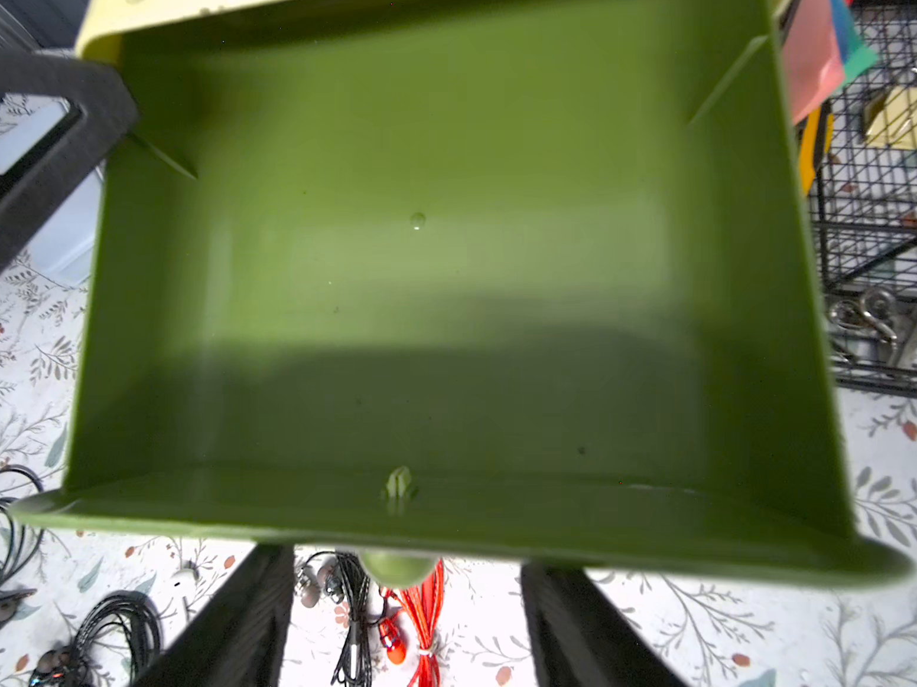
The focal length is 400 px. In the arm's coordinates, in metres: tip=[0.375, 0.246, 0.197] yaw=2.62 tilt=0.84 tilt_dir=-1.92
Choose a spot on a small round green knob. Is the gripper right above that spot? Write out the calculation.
Small round green knob: pixel (394, 570)
Spot straight below the gripper: (420, 548)
Error right in the picture ≈ -0.006 m
Error up in the picture ≈ -0.005 m
Picture right, in the arm's axes = (cos(yaw), sin(yaw)) = (cos(2.62), sin(2.62)) = (-0.867, 0.498)
Picture up, in the arm's axes = (-sin(yaw), cos(yaw)) = (-0.498, -0.867)
Move = error right · picture right + error up · picture up = -0.006 · (-0.867, 0.498) + (-0.005) · (-0.498, -0.867) = (0.008, 0.001) m
Target = tip + move = (0.375, 0.246) + (0.008, 0.001) = (0.383, 0.247) m
Length of the move = √(0.008² + 0.001²) = 0.008 m
Lined up (within 0.02 m)? 0.008 < 0.02, so yes
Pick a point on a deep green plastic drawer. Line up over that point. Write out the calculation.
Deep green plastic drawer: pixel (415, 287)
Spot straight below the gripper: (420, 548)
Error right in the picture ≈ -0.004 m
Error up in the picture ≈ 0.075 m
Picture right, in the arm's axes = (cos(yaw), sin(yaw)) = (cos(2.62), sin(2.62)) = (-0.867, 0.498)
Picture up, in the arm's axes = (-sin(yaw), cos(yaw)) = (-0.498, -0.867)
Move = error right · picture right + error up · picture up = -0.004 · (-0.867, 0.498) + 0.075 · (-0.498, -0.867) = (-0.034, -0.067) m
Target = tip + move = (0.375, 0.246) + (-0.034, -0.067) = (0.341, 0.179) m
Length of the move = √((-0.034)² + (-0.067)²) = 0.075 m
Lined up before the move (within 0.02 m)? 0.075 ≥ 0.02, so no
